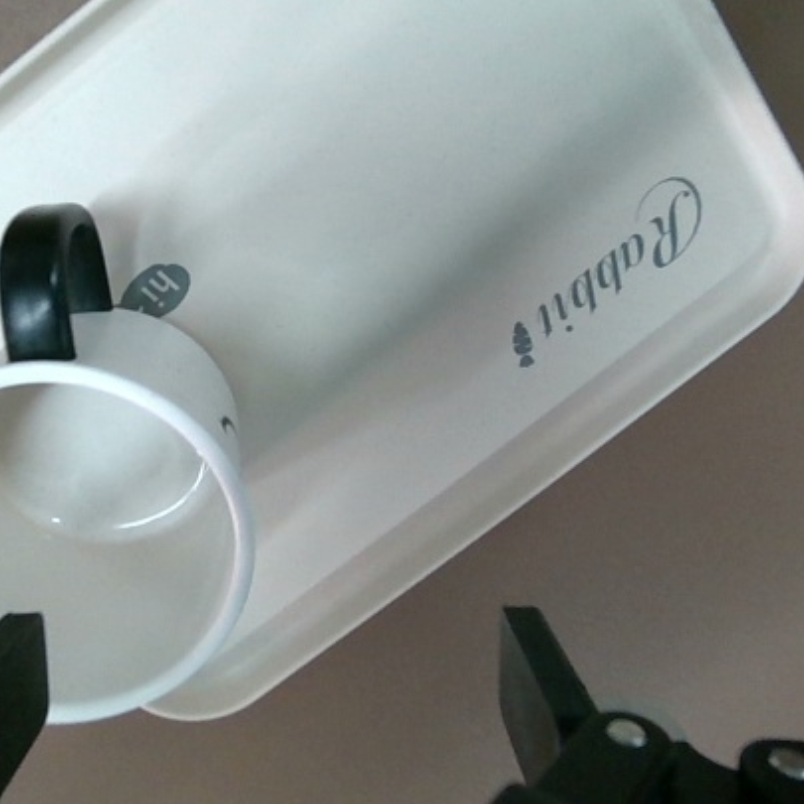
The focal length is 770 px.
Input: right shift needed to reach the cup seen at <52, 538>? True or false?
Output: false
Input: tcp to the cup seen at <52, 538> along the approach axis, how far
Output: 9.7 cm
